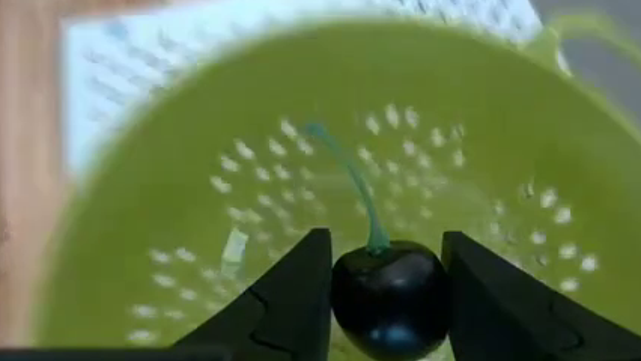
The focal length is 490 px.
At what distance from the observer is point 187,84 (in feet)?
0.424

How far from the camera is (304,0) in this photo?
230 millimetres

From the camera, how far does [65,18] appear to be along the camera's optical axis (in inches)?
15.95

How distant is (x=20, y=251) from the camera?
0.326 m

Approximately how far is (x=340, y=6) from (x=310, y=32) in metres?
0.102

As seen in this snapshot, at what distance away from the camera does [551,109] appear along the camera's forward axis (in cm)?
13.4

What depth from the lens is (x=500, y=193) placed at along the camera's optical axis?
0.152 metres

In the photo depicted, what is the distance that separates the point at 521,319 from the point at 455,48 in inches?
3.55

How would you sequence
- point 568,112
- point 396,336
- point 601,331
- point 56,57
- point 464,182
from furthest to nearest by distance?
point 56,57
point 464,182
point 568,112
point 396,336
point 601,331

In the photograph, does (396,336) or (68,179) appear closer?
(396,336)

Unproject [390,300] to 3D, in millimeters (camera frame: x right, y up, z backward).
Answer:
(13, -22, -91)

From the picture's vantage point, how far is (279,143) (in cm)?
15.2

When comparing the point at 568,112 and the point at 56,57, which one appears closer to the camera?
the point at 568,112

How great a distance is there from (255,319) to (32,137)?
35.8 centimetres

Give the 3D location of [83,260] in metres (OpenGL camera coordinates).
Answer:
(-0.056, -0.019, -0.118)

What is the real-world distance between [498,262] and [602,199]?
6.6cm

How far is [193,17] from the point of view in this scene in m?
0.227
